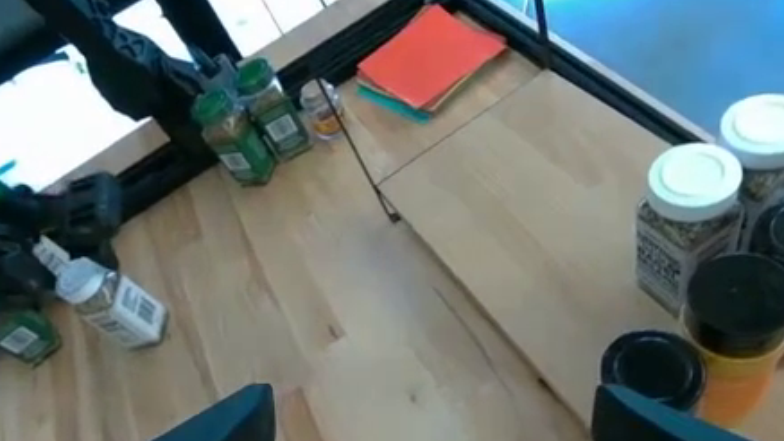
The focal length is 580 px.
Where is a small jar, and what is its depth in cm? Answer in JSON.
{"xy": [688, 219], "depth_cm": 30.2}
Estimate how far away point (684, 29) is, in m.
1.69
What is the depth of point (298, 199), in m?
0.64
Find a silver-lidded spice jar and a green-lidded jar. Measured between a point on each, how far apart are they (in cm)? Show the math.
Silver-lidded spice jar: at (768, 129), depth ~ 30.3 cm
Green-lidded jar: at (230, 133), depth ~ 61.6 cm
Offset in the image plane ~ 37.6 cm
Depth offset = 61.6 - 30.3 = 31.3 cm
Distance = sqrt(offset in the image plane**2 + depth offset**2) = sqrt(37.6**2 + 31.3**2) = 48.9 cm
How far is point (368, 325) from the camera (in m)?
0.52
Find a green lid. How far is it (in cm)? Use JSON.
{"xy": [253, 76], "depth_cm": 61.1}
